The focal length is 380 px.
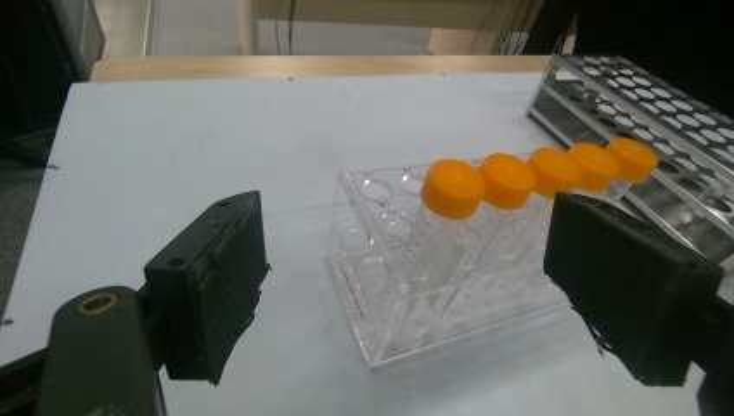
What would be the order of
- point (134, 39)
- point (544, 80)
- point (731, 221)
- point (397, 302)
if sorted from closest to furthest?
point (397, 302) < point (731, 221) < point (544, 80) < point (134, 39)

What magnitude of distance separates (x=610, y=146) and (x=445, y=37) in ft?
7.14

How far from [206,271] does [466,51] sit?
2.03 m

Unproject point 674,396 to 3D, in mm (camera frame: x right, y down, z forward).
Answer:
(179, 109, 217)

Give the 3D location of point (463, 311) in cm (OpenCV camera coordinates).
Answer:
(5.3, 5.6, 20.6)

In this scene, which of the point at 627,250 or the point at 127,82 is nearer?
the point at 627,250

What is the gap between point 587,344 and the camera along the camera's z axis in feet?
0.77

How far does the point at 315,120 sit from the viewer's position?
36.2cm

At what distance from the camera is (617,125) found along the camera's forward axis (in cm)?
34.9

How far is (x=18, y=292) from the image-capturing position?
198 mm

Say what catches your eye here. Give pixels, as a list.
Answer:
- clear plastic rack [402,288]

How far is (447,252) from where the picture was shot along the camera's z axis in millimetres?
159

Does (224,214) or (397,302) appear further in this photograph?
(397,302)

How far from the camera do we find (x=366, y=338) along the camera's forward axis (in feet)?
0.68

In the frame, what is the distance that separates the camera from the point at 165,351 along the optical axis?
6.6 cm

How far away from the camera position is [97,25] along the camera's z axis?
159.8 cm

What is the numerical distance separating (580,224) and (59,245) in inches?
10.62

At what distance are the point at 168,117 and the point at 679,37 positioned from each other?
1.39m
